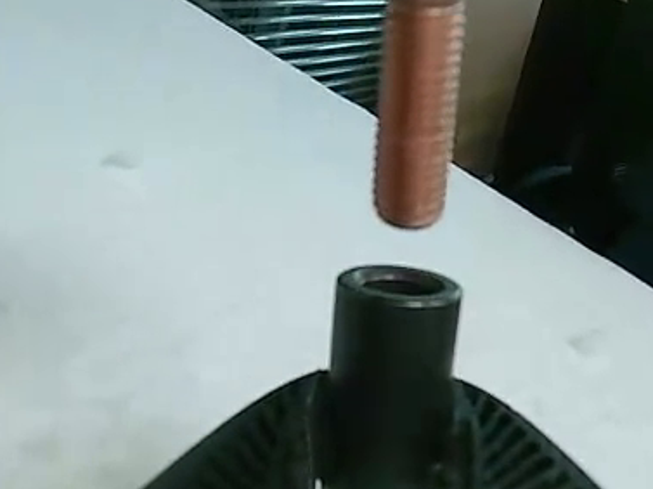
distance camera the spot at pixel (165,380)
The depth is 29.3 cm.
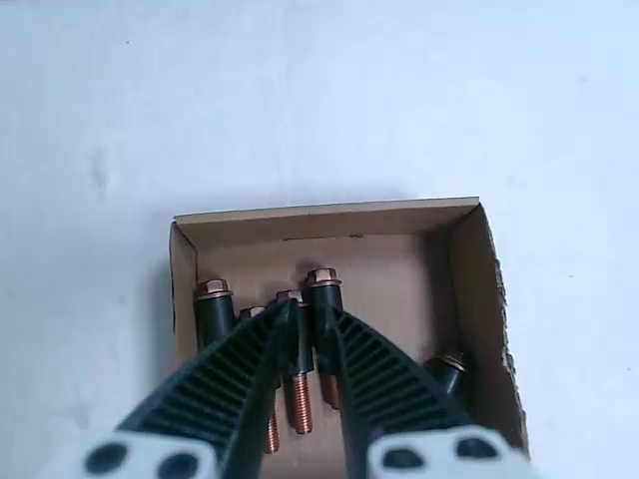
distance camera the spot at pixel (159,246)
The depth is 25.2 cm.
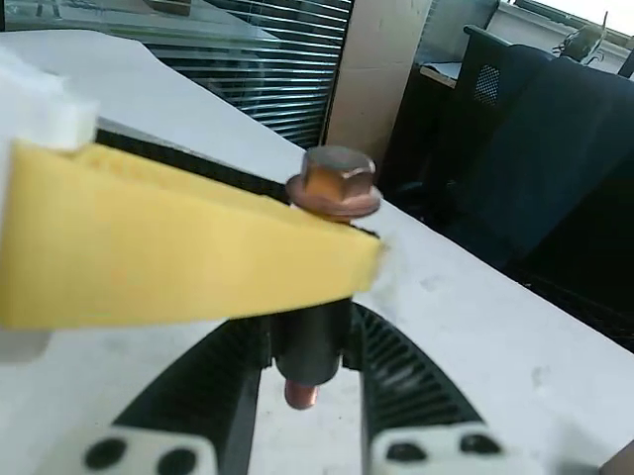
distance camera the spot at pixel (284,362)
The depth is 11.8 cm.
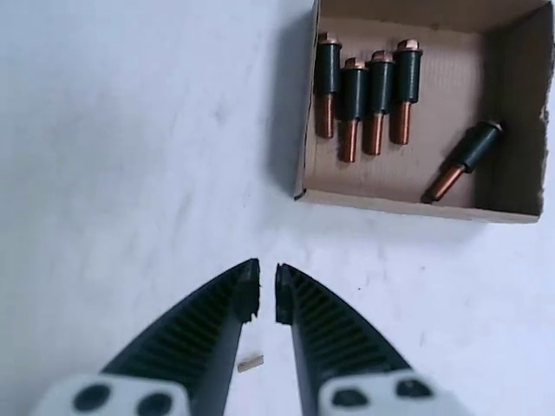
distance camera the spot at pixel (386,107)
The depth is 27.5 cm.
